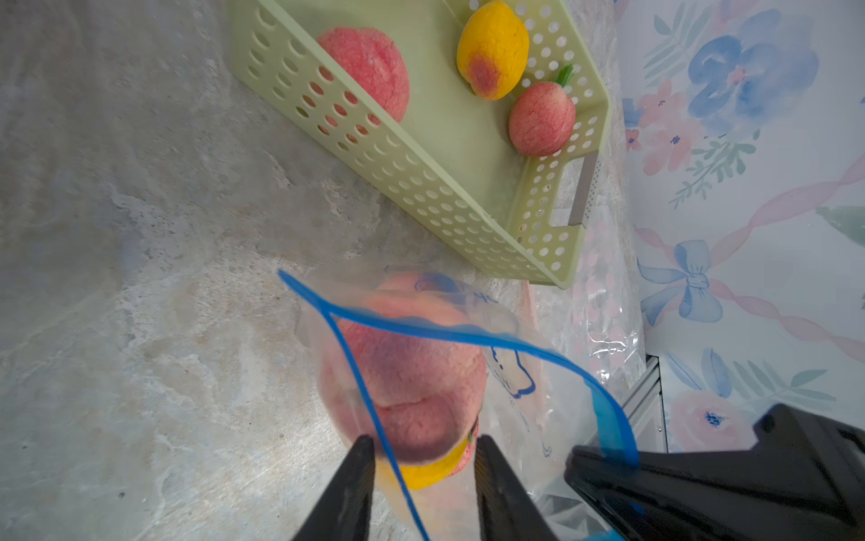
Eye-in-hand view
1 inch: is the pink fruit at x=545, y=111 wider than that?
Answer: Yes
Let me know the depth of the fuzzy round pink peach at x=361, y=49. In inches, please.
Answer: 6.8
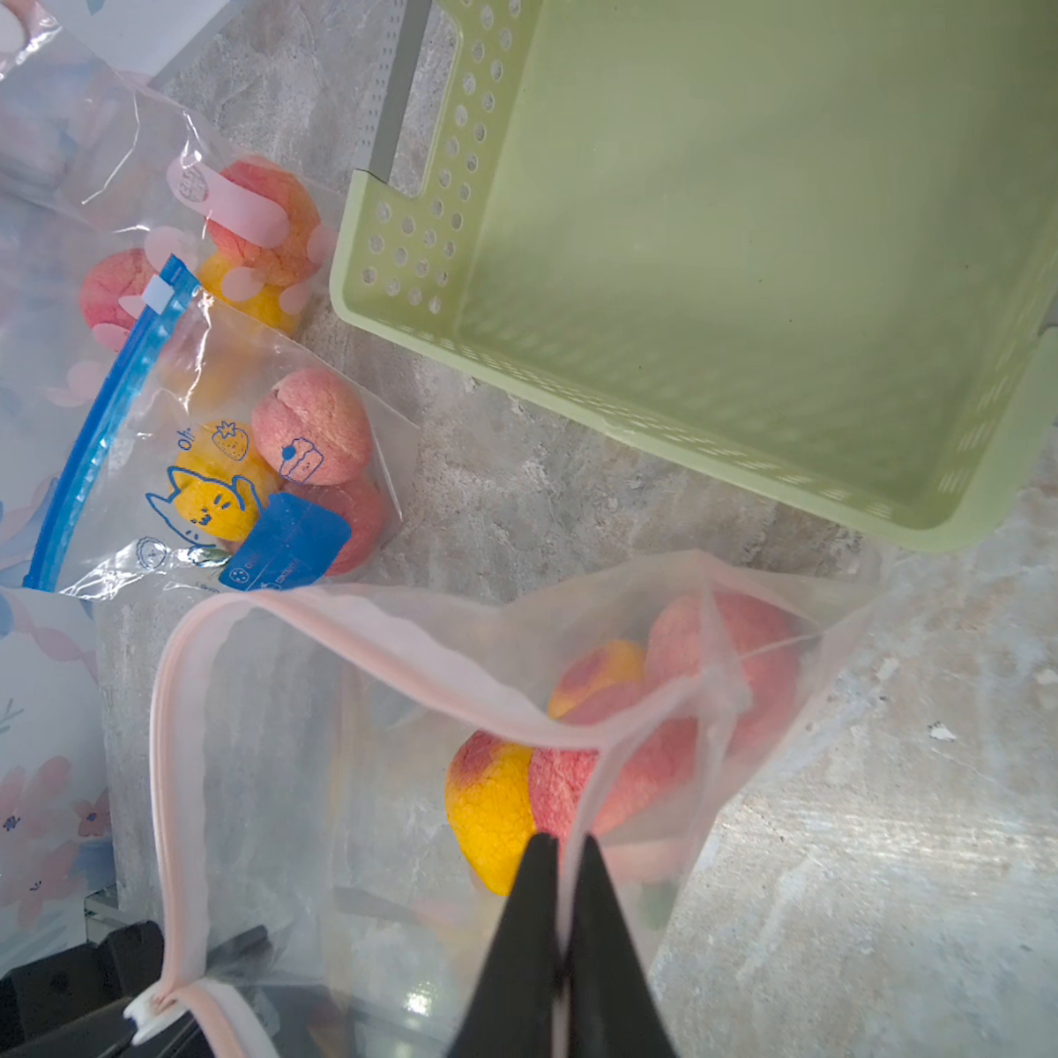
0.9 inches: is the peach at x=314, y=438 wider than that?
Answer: Yes
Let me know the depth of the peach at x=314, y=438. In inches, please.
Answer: 12.6
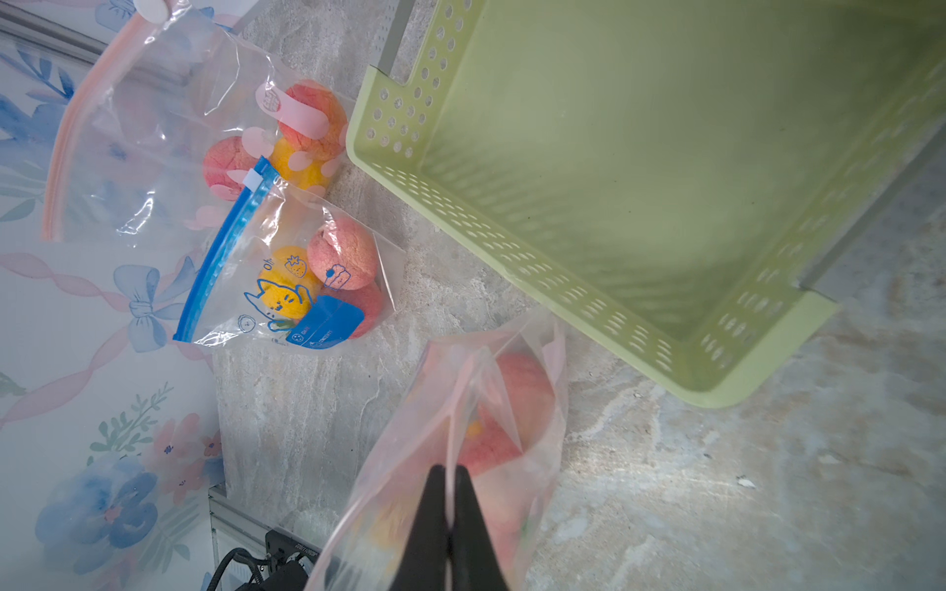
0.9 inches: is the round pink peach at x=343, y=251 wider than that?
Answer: Yes
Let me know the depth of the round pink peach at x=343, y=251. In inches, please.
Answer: 11.4
